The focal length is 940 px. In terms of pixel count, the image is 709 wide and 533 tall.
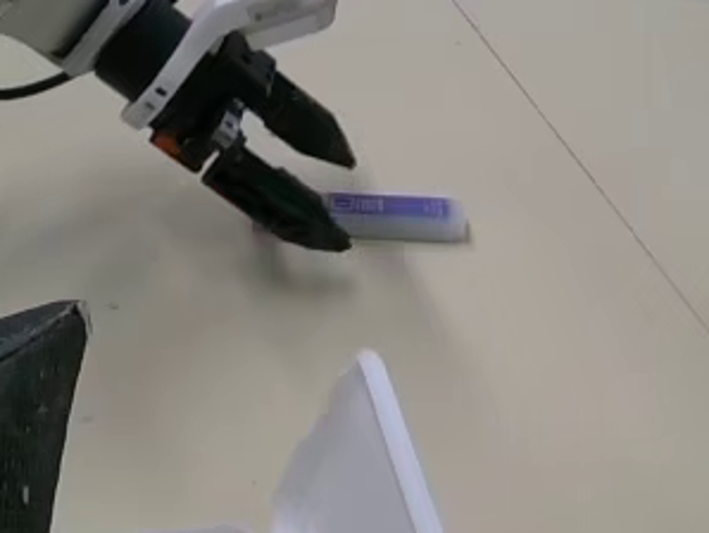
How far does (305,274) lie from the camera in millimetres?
453

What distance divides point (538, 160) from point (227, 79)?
22.6 centimetres

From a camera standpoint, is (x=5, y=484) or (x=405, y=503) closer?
(x=5, y=484)

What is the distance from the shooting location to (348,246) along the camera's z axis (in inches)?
16.93

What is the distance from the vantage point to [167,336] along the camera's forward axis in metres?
0.414

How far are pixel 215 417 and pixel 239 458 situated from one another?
0.078 ft

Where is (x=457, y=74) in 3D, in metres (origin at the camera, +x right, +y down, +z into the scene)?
(0.068, -0.128, 0.625)

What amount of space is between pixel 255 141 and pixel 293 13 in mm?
156

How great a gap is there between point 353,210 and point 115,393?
14.8 cm

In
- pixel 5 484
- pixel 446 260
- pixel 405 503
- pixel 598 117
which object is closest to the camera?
pixel 5 484

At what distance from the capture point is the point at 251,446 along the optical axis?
366 mm

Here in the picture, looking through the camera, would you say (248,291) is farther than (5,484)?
Yes

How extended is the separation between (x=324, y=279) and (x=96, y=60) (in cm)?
14.6

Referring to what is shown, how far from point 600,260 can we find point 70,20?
27.6cm

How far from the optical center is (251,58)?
39.6cm

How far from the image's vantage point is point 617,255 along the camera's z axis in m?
0.478

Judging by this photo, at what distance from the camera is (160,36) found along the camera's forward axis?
39.1 cm

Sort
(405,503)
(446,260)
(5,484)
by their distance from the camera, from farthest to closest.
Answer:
(446,260)
(405,503)
(5,484)

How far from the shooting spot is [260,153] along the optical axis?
0.527m

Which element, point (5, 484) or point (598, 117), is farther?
point (598, 117)

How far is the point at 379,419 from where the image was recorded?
0.249 m

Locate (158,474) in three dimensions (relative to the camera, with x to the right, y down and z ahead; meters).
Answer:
(-0.074, 0.078, 0.352)

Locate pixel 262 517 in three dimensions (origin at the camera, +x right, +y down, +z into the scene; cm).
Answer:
(-3.3, 8.9, 33.8)
